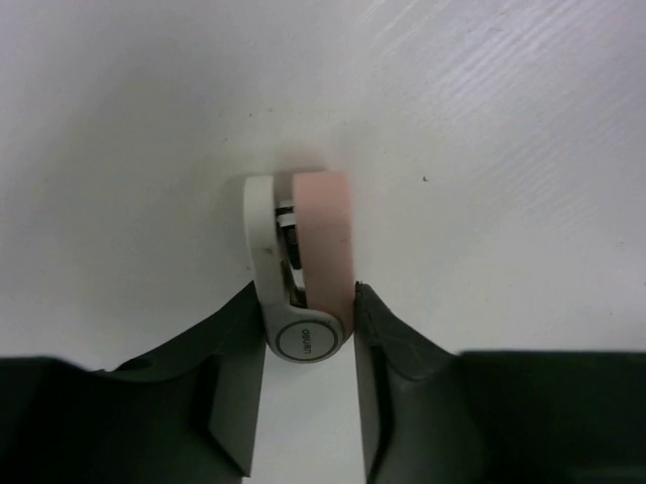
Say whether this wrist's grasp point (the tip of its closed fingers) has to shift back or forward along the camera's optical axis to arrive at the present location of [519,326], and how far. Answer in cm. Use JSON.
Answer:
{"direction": "forward", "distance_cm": 4.1}

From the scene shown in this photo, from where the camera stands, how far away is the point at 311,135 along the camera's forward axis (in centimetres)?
12.3

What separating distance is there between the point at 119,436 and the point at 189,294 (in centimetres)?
10.8

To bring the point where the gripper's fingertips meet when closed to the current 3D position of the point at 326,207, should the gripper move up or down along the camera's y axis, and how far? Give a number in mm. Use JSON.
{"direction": "up", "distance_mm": 28}

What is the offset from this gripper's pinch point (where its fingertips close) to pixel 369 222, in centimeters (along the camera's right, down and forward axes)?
(2.2, -2.6, -0.5)

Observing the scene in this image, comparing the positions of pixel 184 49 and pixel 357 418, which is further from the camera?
pixel 357 418

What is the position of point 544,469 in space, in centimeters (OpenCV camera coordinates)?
(1.6, 1.7, 2.9)

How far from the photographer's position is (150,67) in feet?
0.350

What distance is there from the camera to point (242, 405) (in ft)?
0.333

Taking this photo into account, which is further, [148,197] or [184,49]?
[148,197]

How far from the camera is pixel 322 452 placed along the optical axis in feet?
0.772

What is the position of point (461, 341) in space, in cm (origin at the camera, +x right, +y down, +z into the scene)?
(6.5, 4.8, 19.1)

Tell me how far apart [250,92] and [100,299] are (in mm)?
99

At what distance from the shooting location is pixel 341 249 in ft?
0.370

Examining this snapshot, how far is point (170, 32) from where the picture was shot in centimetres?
10.3

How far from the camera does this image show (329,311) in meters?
0.125

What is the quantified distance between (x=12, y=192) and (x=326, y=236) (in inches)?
3.91

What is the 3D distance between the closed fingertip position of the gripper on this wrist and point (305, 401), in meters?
0.084

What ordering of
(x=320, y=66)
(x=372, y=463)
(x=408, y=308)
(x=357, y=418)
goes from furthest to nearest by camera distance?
1. (x=357, y=418)
2. (x=408, y=308)
3. (x=320, y=66)
4. (x=372, y=463)

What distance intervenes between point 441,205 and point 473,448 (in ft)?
0.378

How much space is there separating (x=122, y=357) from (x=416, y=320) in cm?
13.0

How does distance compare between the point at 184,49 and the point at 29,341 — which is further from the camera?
the point at 29,341

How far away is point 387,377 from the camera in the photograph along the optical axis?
0.219ft

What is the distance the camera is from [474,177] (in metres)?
0.140

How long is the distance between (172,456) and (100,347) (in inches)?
4.86

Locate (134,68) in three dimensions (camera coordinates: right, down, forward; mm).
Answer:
(-52, -47, 106)

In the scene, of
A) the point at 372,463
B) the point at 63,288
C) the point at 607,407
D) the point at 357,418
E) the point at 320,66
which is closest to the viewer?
the point at 607,407
